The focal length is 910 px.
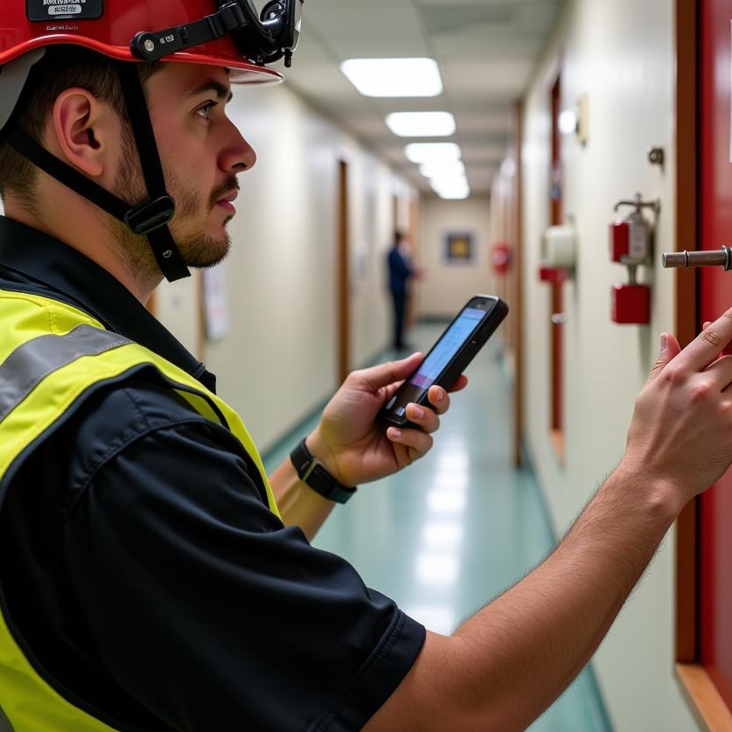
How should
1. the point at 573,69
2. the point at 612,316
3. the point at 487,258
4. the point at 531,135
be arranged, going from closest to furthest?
the point at 612,316
the point at 573,69
the point at 531,135
the point at 487,258

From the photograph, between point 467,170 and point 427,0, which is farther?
point 467,170

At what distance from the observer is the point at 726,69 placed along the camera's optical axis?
1.46 m

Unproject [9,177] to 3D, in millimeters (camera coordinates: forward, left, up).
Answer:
(992, 392, 207)

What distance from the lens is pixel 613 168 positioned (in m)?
2.57

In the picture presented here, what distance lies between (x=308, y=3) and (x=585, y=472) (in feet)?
7.89

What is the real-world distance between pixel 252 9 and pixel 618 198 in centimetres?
165

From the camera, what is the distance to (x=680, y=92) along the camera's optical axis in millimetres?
1669

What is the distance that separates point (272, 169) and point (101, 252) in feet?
16.1

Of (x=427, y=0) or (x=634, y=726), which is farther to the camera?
(x=427, y=0)

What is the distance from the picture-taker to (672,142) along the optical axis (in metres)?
1.71

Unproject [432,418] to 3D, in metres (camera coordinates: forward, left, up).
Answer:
(1.39, -0.10, -0.08)

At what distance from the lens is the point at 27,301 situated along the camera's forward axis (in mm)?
885

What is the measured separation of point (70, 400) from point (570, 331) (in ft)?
10.3

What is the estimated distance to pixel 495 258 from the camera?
9383 millimetres

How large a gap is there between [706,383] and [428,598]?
105 inches

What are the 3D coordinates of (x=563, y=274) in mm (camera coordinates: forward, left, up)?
(3997, -871, 405)

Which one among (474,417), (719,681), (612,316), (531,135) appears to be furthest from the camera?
(474,417)

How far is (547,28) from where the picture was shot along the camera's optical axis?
4511mm

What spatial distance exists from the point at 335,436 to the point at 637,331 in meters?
1.02

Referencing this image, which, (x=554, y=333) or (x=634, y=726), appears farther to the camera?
(x=554, y=333)

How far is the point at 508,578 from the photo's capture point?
12.3 feet

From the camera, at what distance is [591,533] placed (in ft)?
3.03
